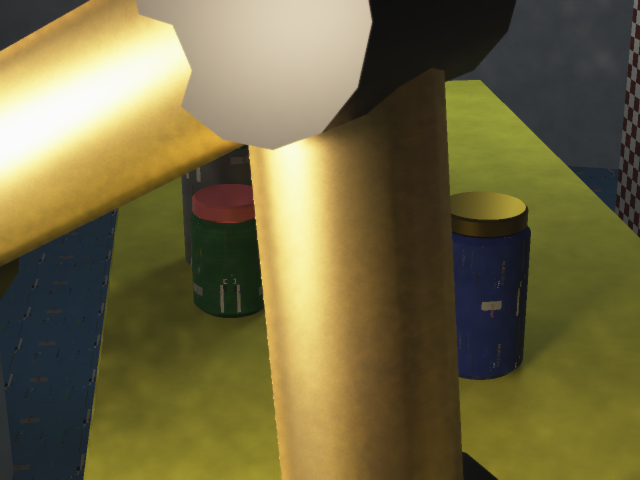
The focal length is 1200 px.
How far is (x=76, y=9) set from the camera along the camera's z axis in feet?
1.532

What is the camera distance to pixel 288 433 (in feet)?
1.620

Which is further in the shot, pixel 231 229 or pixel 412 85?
pixel 231 229

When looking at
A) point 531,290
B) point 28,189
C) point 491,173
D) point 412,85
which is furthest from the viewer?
point 491,173

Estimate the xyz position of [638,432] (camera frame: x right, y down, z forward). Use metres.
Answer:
(0.231, 0.139, 0.867)

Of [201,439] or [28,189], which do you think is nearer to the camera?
[28,189]

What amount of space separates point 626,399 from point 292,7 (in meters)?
0.599

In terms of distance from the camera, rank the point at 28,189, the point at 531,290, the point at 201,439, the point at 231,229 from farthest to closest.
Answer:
the point at 531,290 > the point at 231,229 > the point at 201,439 > the point at 28,189

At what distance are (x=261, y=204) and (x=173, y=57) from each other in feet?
0.222

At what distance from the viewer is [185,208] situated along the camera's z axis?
3.725ft

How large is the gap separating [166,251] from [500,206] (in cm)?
40.7

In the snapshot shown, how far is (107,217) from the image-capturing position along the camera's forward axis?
126.17 inches

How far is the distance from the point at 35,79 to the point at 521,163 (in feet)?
3.511

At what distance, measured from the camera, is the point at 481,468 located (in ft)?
1.826

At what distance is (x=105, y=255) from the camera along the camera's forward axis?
295.1cm

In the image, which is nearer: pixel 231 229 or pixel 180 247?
pixel 231 229

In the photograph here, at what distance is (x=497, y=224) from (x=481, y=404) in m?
0.137

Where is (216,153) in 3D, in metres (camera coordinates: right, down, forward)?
(-0.041, -0.034, 0.475)

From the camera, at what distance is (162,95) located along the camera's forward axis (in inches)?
17.46

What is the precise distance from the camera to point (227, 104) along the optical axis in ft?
1.419

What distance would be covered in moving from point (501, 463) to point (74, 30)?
0.492m

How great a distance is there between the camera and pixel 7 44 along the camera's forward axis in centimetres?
388.4

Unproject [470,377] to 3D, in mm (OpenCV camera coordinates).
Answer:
(118, 108, 940)
